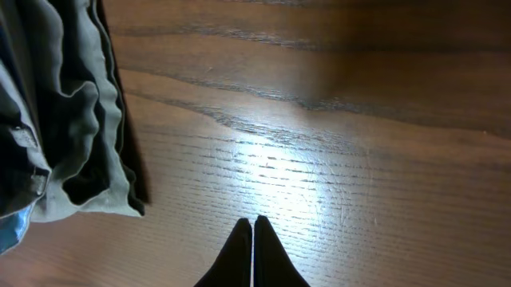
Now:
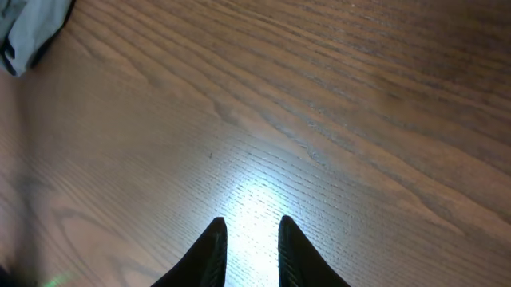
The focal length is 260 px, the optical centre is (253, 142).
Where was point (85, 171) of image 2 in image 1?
out of view
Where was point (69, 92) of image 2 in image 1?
out of view
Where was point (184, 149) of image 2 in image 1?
out of view
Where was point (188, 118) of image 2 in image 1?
out of view
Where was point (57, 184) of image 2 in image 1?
out of view
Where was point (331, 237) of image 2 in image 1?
[164, 196]
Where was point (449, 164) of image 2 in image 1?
[218, 60]
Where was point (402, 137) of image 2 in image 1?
[155, 48]
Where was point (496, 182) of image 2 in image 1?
[274, 61]
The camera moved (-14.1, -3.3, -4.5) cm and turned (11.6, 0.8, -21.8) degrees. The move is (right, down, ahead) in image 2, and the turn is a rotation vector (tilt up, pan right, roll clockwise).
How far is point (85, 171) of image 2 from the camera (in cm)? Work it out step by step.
In image 1: out of view, so can't triangulate
Estimated depth ≈ 30.7 cm
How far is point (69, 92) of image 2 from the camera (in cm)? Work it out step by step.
In image 1: out of view, so can't triangulate
Estimated depth ≈ 30.3 cm
